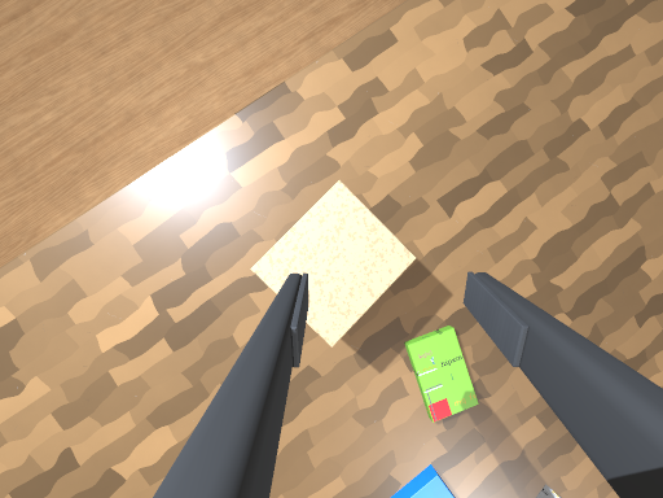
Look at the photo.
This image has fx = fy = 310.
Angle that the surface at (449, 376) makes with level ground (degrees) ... 0 deg
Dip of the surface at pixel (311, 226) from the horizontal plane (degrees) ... 0 deg
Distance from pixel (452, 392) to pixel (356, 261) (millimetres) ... 188 mm
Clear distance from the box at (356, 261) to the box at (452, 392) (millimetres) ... 74 mm
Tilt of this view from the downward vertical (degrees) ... 6 deg
